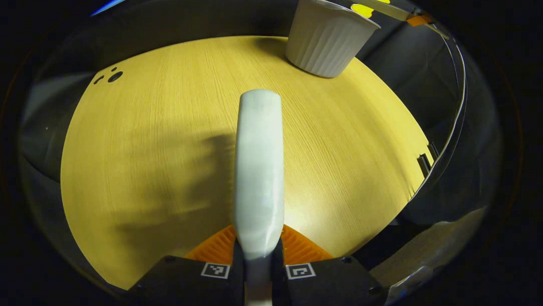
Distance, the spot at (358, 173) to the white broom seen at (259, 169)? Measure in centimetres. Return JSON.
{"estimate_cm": 19.1}
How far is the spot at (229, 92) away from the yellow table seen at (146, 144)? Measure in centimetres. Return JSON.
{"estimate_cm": 15.4}
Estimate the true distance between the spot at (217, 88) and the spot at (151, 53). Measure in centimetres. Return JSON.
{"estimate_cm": 27.5}
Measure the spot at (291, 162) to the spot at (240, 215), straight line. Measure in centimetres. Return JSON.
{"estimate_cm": 12.1}
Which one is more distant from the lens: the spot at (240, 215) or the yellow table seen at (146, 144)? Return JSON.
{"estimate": "yellow table seen at (146, 144)"}
